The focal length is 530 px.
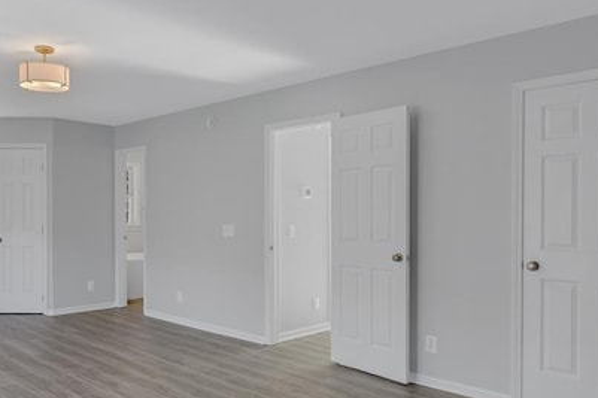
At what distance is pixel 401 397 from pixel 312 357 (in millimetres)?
1149

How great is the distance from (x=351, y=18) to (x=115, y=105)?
331 centimetres

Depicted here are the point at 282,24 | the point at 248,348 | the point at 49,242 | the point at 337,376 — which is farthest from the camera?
the point at 49,242

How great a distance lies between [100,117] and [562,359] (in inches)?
215

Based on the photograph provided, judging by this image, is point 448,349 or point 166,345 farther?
point 166,345

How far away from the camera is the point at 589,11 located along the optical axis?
135 inches

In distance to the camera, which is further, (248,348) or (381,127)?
(248,348)

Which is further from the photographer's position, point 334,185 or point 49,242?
point 49,242

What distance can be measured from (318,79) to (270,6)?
66.6 inches

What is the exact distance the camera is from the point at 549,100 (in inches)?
142

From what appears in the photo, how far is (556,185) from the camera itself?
11.7ft

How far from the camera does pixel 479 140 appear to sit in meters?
3.88

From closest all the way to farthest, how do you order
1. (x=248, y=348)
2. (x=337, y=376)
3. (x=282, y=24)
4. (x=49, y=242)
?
(x=282, y=24), (x=337, y=376), (x=248, y=348), (x=49, y=242)

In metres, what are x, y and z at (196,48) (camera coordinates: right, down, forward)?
(-0.76, -1.10, 3.88)

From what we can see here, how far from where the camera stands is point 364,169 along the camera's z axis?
171 inches

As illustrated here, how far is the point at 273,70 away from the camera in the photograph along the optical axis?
4538mm

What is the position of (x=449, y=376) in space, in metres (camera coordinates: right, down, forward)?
(1.08, 1.29, 3.92)

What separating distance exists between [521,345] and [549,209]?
0.91m

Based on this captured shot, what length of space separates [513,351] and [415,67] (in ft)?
7.07

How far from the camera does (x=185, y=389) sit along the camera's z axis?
3760 mm

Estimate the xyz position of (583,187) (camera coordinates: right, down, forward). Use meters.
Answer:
(1.72, -0.06, 3.47)

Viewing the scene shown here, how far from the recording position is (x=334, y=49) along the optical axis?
4.02 meters

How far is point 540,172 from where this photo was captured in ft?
11.9
